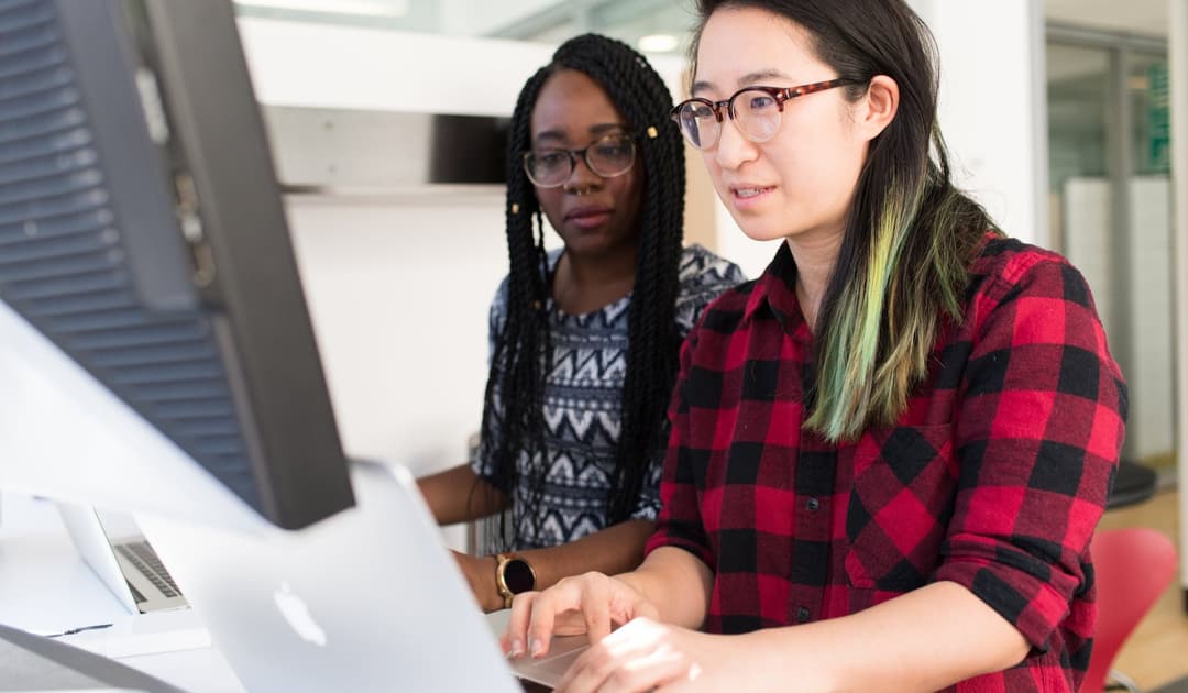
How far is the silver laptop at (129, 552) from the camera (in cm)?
100.6
